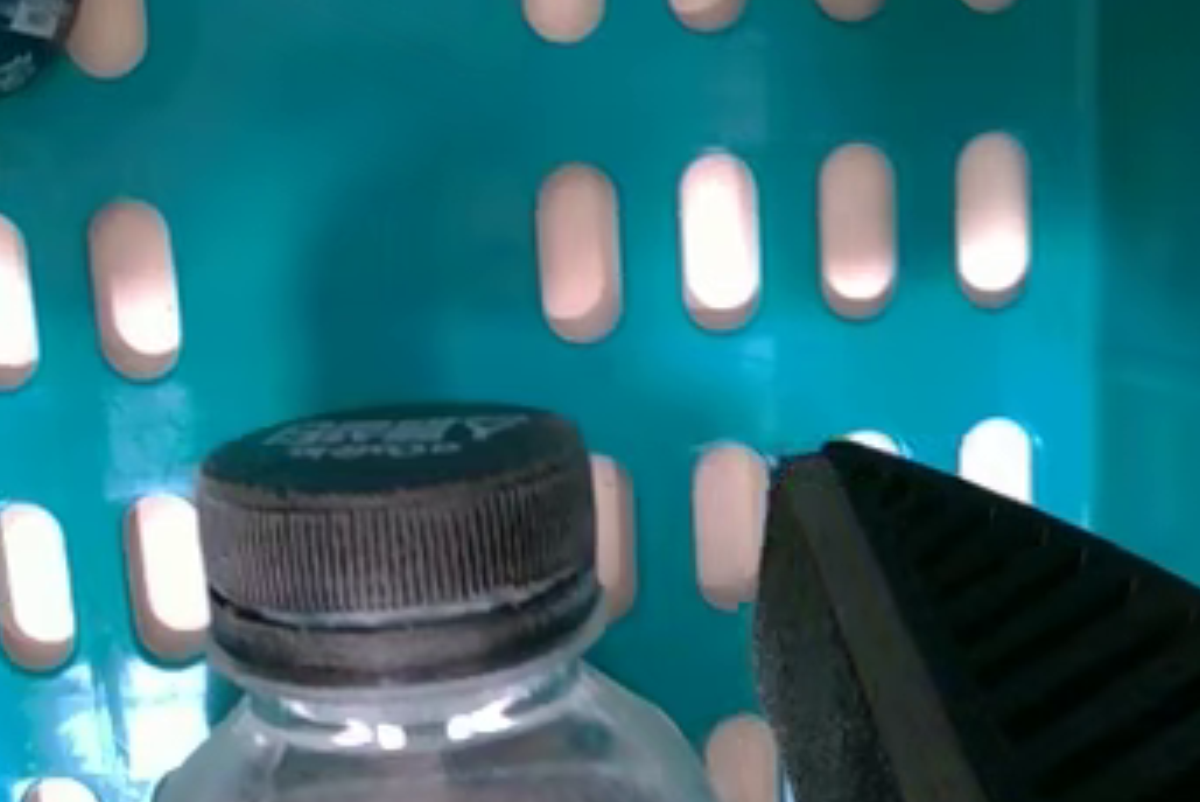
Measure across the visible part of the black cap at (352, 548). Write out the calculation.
True span: about 3.7 cm
Endpoints: (204, 558), (592, 534)
Span in the image = sqrt((592 - 204)^2 + (558 - 534)^2) = 389 px
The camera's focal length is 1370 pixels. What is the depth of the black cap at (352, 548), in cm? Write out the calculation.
Distance from the camera = focal length * true span / span in the image = 1370 * 3.7 / 389 = 13.0 cm
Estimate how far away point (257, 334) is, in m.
0.175
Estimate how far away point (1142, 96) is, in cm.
16.5
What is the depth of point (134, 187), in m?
0.171
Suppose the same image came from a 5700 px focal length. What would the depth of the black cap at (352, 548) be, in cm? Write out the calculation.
Distance from the camera = focal length * true span / span in the image = 5700 * 3.7 / 389 = 54.2 cm
